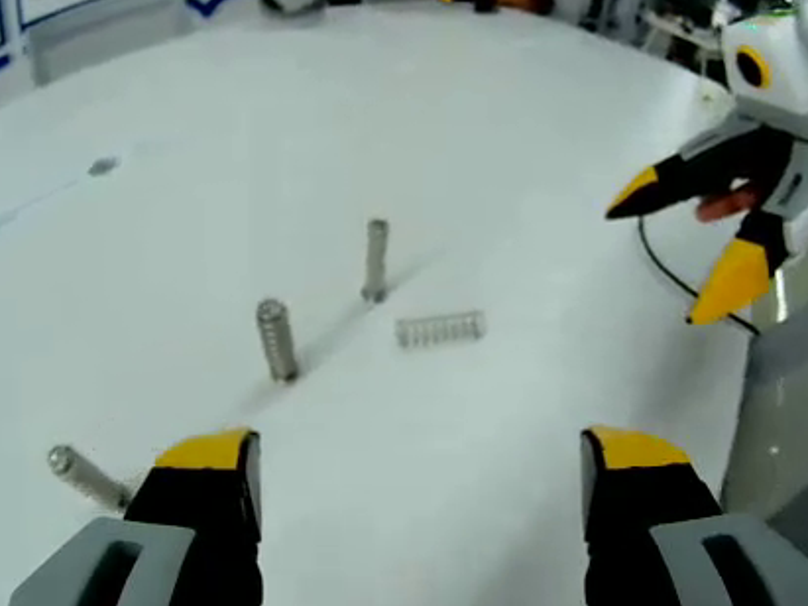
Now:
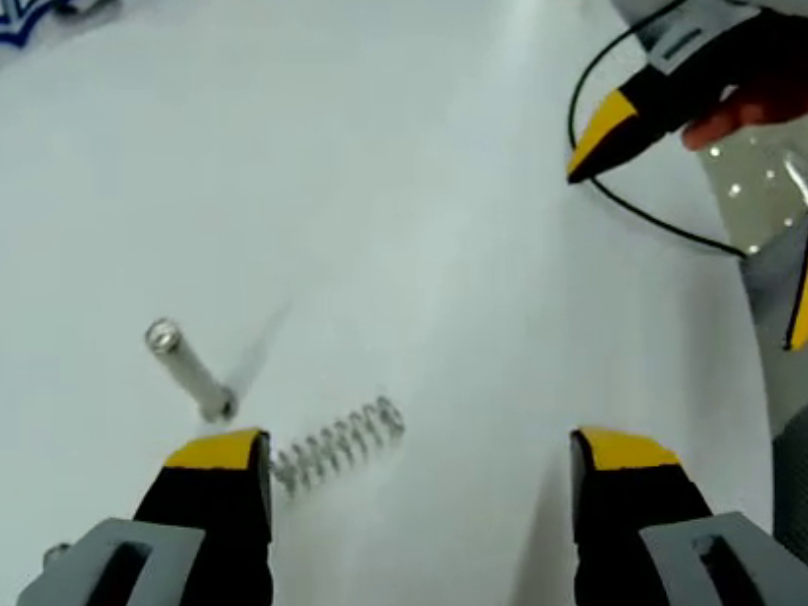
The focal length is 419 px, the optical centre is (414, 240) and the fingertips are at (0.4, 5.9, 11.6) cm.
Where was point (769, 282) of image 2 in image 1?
[766, 356]
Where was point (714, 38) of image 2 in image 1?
[725, 141]
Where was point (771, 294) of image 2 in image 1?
[762, 366]
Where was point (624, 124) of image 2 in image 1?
[646, 187]
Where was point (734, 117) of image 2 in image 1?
[733, 201]
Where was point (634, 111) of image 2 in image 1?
[656, 179]
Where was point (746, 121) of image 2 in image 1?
[742, 205]
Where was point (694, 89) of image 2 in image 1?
[706, 174]
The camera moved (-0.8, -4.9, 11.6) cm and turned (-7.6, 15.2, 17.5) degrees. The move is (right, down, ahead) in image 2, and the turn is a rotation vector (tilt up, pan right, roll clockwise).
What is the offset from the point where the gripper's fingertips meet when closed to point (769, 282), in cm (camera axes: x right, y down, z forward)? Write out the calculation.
Match in image 1: (766, 356)
Lens distortion: too large to triangulate
Depth by eye ≈ 19.8 cm
Right of the camera ≈ 23.1 cm
Down from the camera ≈ 2.7 cm
Offset = (right, down, depth) − fingertips = (23.1, 2.7, 19.8) − (0.4, 5.9, 11.6) = (22.7, -3.2, 8.2) cm
Between the fingers? no
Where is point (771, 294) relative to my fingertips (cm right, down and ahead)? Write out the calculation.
Match in image 1: (762, 366)
Lens distortion: too large to triangulate
Depth by eye ≈ 19.4 cm
Right of the camera ≈ 22.9 cm
Down from the camera ≈ 3.5 cm
Offset = (right, down, depth) − fingertips = (22.9, 3.5, 19.4) − (0.4, 5.9, 11.6) = (22.5, -2.4, 7.8) cm
Between the fingers? no
